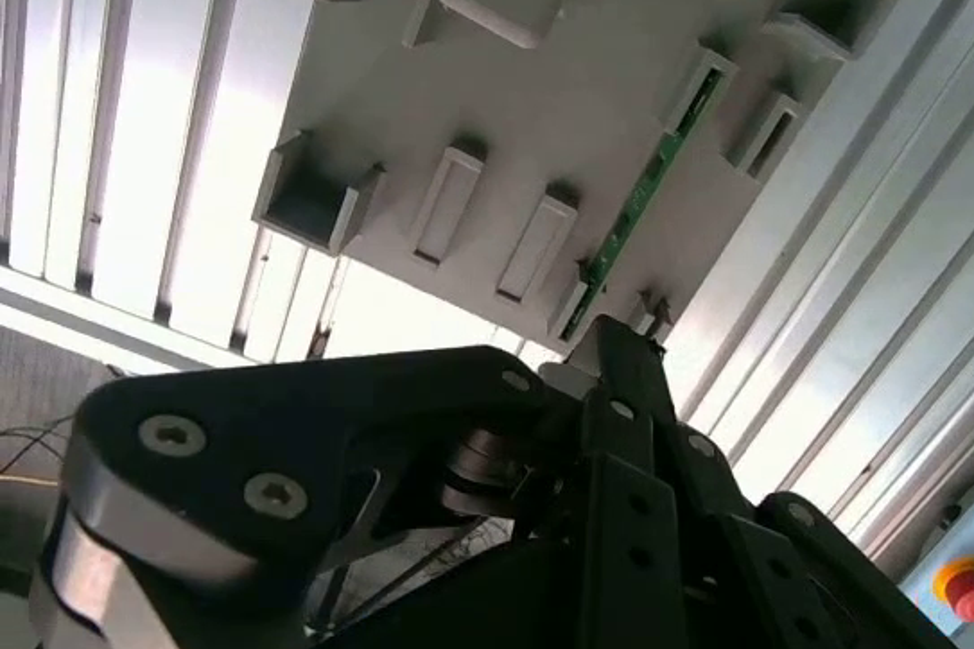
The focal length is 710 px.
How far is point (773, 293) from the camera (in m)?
0.361
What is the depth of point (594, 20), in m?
0.294
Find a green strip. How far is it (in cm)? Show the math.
Position in the image: (671, 142)
Opposite edges: (560, 335), (714, 70)
Size in the image = sqrt((714 - 560)^2 + (335 - 70)^2) = 306 px
True size ≈ 13.4 cm
Depth = focal length * true size / size in the image = 710 * 13.4 / 306 = 31.1 cm
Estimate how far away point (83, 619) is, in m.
0.082
